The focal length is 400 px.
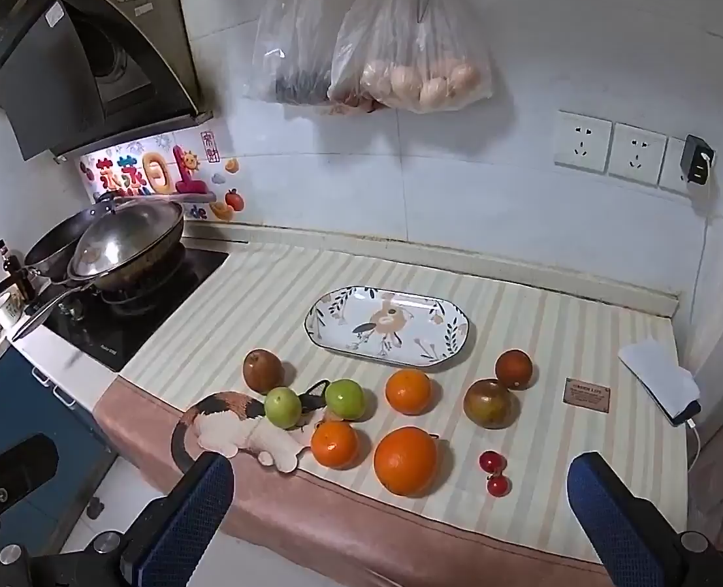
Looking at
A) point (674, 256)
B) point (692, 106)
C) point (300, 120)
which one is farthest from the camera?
point (300, 120)

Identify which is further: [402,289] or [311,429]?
[402,289]

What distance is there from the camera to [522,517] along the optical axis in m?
0.399

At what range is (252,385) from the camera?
0.591 metres

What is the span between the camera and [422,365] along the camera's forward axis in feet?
1.907

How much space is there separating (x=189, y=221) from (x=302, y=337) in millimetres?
606

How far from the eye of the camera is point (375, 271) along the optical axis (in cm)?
82.1

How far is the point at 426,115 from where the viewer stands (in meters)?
0.623

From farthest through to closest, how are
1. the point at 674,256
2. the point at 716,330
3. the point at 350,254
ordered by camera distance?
the point at 350,254 → the point at 674,256 → the point at 716,330

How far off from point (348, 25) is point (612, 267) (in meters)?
0.592

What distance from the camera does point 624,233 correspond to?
578 mm

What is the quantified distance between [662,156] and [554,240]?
25.4 cm

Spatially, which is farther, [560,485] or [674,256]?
[674,256]

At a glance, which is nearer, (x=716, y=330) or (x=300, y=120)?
(x=716, y=330)

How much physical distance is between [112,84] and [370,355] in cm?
85.9

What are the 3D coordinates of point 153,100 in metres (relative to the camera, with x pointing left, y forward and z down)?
(0.452, 0.715, -0.424)

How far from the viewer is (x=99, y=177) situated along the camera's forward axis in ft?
3.736

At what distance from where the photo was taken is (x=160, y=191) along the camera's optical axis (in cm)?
105.1

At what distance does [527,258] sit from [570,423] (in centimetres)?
33.1

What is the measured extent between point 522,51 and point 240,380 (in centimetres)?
67.9

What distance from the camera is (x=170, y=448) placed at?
0.548 meters

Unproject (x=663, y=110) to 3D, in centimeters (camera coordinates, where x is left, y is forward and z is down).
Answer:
(-42.6, 42.4, -28.7)

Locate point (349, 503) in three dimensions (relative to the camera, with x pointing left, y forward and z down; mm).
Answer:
(19, 451, 258)
